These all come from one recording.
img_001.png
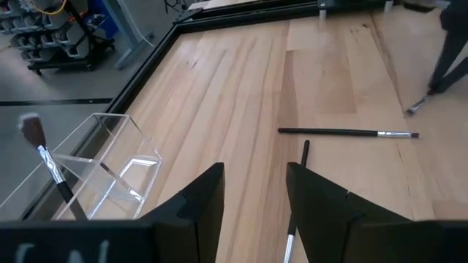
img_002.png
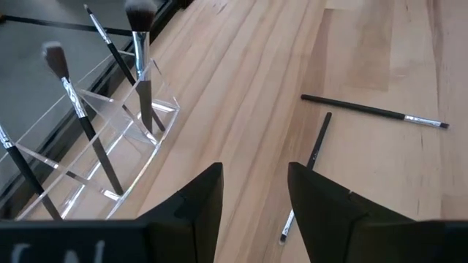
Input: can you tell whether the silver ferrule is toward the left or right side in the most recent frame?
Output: left
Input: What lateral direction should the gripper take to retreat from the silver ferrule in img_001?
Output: right
